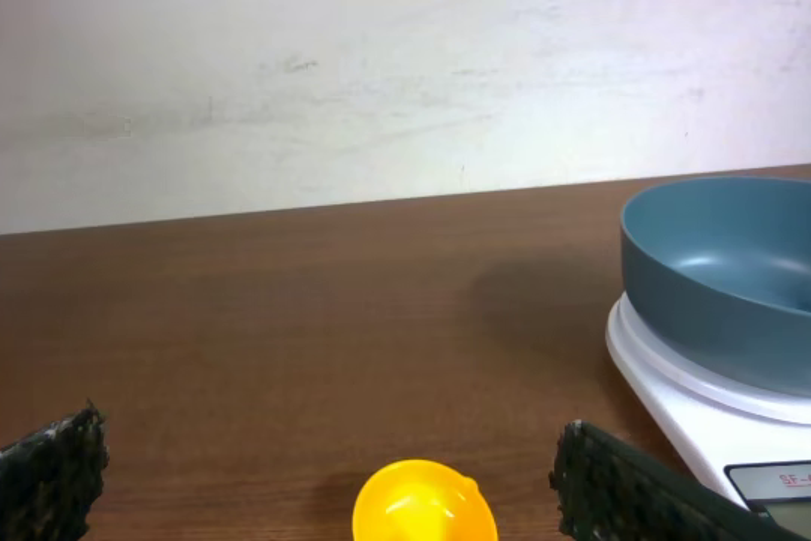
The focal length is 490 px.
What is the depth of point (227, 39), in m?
0.535
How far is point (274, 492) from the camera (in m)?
0.278
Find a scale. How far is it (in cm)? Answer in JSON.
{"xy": [739, 429], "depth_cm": 25.6}
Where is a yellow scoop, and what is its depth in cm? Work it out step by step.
Position in the image: (419, 504)
Edge pixels: (358, 500), (484, 500)
Apparent size = 484 - 358 = 126 px
Physical size ≈ 5.9 cm
Distance = focal length · physical size / apparent size = 490 · 5.9 / 126 = 22.9 cm
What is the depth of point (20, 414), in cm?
35.1
